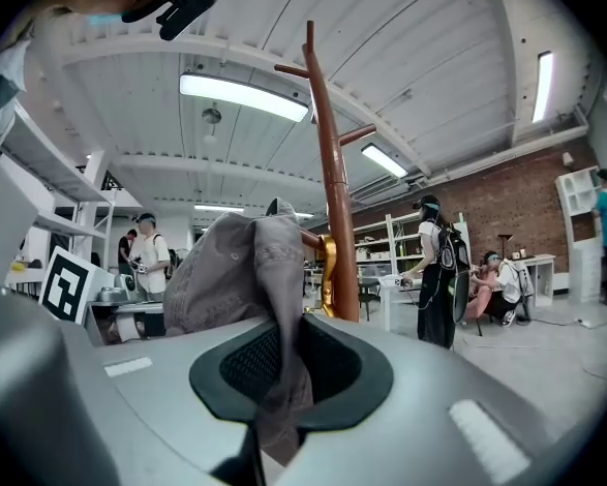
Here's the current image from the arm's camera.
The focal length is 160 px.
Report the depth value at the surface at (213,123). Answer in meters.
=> About 1.17 m.
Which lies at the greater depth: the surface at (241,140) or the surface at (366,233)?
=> The surface at (366,233).
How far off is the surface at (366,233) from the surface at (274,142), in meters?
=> About 3.40 m.
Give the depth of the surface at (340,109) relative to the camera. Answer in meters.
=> About 1.55 m.
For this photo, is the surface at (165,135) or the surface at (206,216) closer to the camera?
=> The surface at (165,135).
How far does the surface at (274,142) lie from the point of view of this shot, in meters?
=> About 2.10 m.
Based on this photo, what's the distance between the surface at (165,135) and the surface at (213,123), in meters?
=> About 1.18 m.
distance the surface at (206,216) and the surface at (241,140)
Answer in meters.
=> About 2.91 m.
